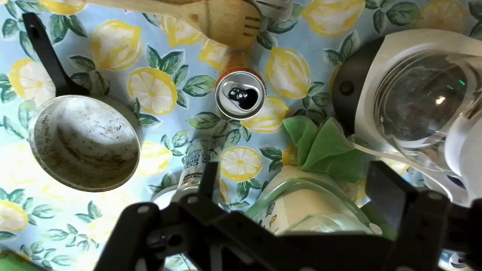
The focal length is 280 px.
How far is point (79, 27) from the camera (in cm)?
39.9
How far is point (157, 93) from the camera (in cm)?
44.5
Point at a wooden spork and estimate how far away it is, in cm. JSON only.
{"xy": [226, 19], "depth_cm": 39.7}
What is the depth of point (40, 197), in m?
0.514
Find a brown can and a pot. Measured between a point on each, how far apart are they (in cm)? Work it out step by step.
Brown can: at (240, 90), depth: about 29.2 cm
Pot: at (84, 127), depth: about 46.1 cm
Difference in the image plane: about 26.3 cm
Depth difference = 46.1 - 29.2 = 16.9 cm
Total distance = sqrt(difference in the image plane^2 + depth difference^2) = sqrt(26.3^2 + 16.9^2) = 31.3 cm
